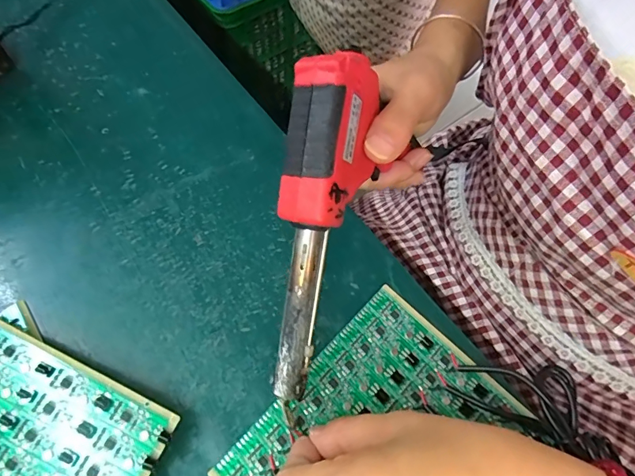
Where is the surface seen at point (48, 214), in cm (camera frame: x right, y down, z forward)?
(-18.0, -1.6, 28.3)

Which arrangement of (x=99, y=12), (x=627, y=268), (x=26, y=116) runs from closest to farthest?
(x=627, y=268) < (x=26, y=116) < (x=99, y=12)

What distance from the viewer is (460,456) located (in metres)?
0.16

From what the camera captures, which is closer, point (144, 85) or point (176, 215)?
point (176, 215)

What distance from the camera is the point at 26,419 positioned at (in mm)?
216

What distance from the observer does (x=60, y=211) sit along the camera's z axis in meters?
0.28

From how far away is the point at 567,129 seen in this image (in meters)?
0.20

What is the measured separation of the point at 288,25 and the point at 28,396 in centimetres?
96.9

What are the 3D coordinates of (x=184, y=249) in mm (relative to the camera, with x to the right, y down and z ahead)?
(-87, 7, 276)

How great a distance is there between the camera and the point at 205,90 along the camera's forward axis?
0.33 meters

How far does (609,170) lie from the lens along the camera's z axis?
0.19 meters

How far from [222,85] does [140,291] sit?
0.17m

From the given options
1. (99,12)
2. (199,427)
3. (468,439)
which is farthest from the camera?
(99,12)

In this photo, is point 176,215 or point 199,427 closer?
point 199,427

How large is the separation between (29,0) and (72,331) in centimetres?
29.8

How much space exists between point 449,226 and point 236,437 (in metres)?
0.25

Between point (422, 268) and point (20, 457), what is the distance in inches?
11.20

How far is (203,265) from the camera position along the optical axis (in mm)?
272

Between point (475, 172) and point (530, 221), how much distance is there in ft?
0.44

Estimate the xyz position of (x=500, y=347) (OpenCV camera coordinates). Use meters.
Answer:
(0.140, 0.083, 0.327)

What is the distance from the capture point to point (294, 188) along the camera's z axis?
0.20m

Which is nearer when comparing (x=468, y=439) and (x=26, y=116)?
(x=468, y=439)

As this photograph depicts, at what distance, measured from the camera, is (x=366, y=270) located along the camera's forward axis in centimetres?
27.3
